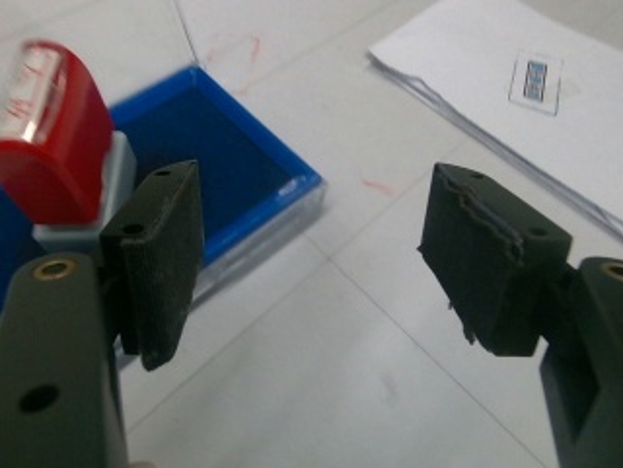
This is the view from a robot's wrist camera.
The nearer to the camera, of the surface at [409, 242] and the surface at [123, 71], is the surface at [409, 242].
Behind the surface at [92, 197], at a greater camera distance, sits the surface at [388, 119], by 8.7 cm.
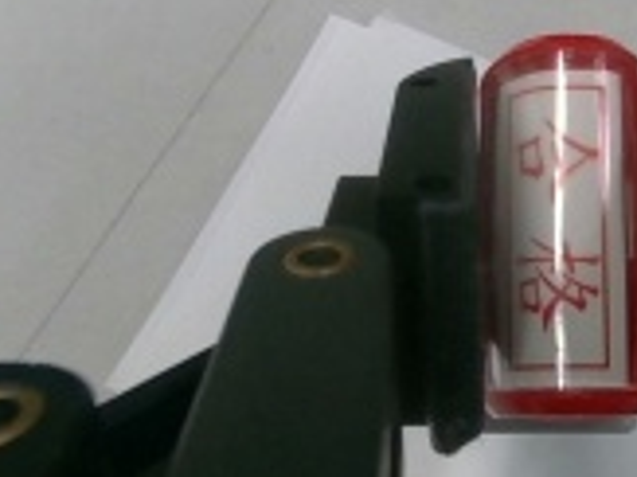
The nearer to the camera, of the surface at [607, 56] and the surface at [388, 349], is the surface at [388, 349].
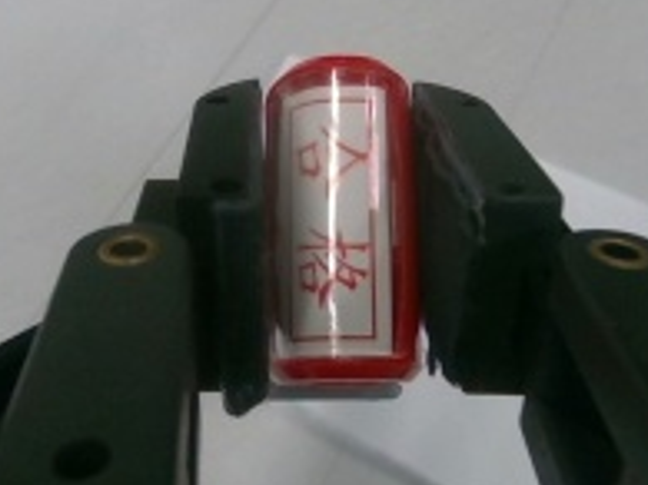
The nearer to the camera, of the surface at [191, 214] and the surface at [304, 430], is the surface at [191, 214].
